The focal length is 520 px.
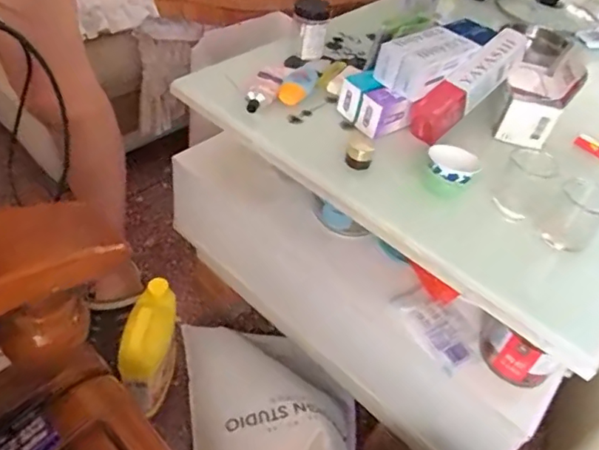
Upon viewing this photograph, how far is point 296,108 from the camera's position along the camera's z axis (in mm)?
696

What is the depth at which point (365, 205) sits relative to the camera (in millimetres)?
595

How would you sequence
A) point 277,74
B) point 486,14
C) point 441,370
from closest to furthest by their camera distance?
1. point 441,370
2. point 277,74
3. point 486,14

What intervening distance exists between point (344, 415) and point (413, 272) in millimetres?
316

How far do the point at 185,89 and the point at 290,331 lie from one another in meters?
0.40

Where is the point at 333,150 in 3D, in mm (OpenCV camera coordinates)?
(43, -95, 650)

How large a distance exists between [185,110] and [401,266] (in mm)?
663

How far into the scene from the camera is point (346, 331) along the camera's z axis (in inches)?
29.16

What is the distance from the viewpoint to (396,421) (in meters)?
0.75

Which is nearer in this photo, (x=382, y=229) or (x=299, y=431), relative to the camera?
(x=382, y=229)

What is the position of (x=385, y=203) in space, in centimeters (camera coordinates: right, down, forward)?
(9.7, -2.7, 59.6)

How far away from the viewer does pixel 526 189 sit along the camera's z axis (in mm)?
574

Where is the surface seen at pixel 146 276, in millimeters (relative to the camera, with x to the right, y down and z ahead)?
(-306, 99, 1033)

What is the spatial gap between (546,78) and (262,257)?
48.0 centimetres

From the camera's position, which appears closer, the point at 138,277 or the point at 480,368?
the point at 480,368

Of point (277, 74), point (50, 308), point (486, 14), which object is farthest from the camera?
point (486, 14)

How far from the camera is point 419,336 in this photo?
2.123ft

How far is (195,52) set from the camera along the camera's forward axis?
1012 mm

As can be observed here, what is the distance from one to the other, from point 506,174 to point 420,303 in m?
0.18

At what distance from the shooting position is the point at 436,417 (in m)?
0.68

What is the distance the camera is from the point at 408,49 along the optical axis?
645 mm

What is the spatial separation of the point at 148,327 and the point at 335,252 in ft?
0.97
